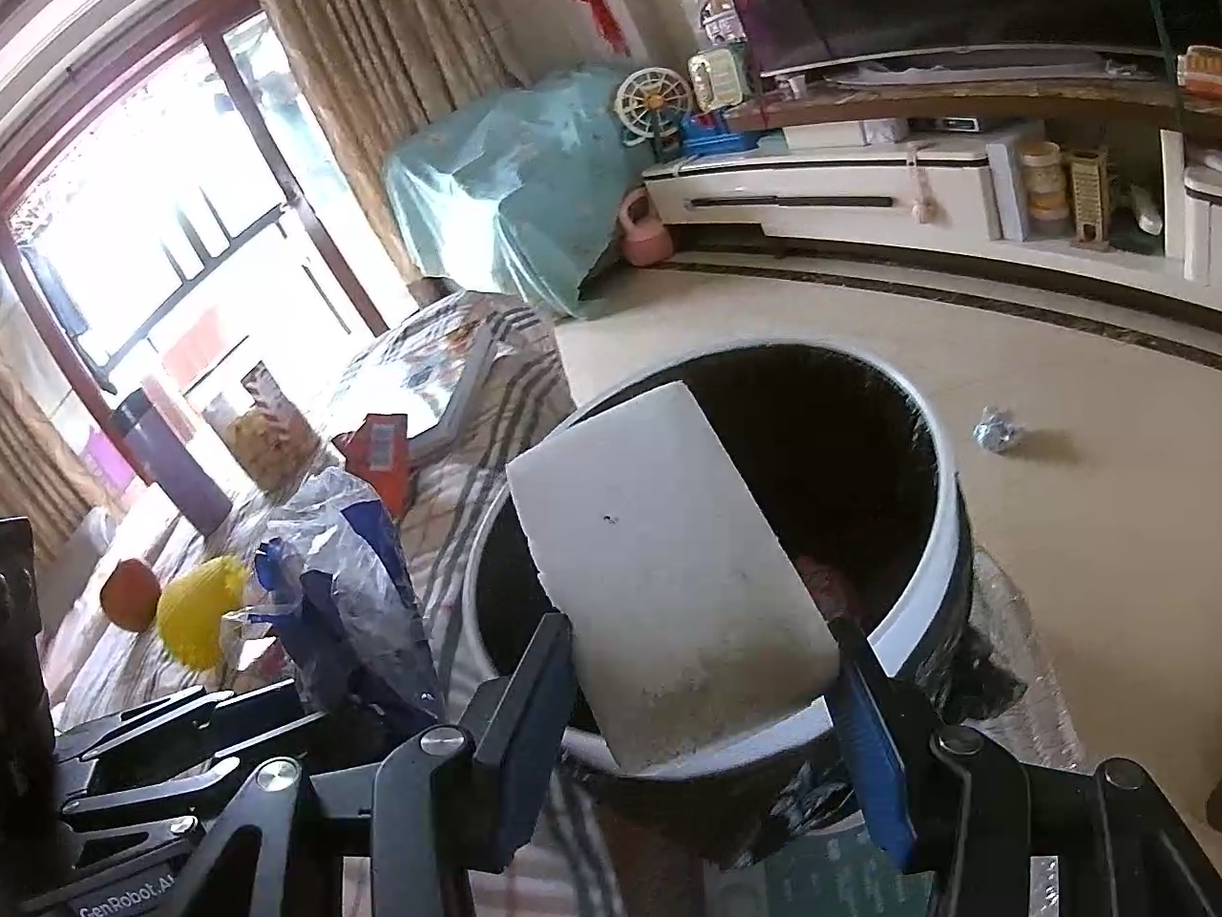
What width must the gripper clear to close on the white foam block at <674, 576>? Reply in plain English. It's about 0.043m across.
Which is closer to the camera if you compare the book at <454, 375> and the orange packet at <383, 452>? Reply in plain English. It's the orange packet.
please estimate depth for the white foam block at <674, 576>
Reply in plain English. The camera is 0.111m from the white foam block at <674, 576>.
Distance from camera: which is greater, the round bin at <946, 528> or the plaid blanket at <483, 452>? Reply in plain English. The plaid blanket, by depth.
